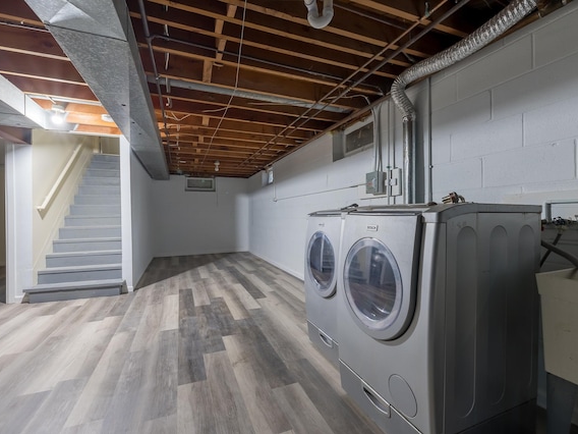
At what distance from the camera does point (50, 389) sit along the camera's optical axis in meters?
1.68

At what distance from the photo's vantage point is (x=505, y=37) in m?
1.55

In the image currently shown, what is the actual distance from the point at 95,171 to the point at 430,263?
6.17 meters

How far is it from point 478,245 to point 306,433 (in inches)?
49.0

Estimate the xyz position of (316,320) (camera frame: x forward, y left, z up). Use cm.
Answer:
(205, -23, -82)

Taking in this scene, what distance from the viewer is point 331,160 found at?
356 centimetres

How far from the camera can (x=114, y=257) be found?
4119 mm

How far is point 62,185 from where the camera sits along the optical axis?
432 centimetres

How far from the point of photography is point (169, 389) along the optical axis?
1661 mm

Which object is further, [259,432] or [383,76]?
[383,76]

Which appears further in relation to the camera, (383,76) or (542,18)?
(383,76)

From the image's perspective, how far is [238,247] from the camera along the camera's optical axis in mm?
7848

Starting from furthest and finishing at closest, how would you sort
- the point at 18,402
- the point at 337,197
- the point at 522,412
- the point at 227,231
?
the point at 227,231 > the point at 337,197 > the point at 18,402 > the point at 522,412

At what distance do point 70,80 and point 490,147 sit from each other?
3.29 meters

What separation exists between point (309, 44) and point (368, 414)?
2.39 m

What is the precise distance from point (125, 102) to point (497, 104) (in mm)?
2746

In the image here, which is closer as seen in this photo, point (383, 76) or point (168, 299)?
point (383, 76)

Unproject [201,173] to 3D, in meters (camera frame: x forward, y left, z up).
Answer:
(7.22, 2.41, 1.20)

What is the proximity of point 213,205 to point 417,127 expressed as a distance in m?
6.36

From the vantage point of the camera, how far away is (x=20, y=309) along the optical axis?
3.14 m

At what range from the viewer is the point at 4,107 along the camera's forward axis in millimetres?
2486

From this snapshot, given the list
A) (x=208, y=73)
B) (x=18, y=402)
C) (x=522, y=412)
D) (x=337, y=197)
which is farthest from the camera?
(x=337, y=197)

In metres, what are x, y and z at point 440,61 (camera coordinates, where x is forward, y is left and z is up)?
(1.73, -1.03, 1.05)
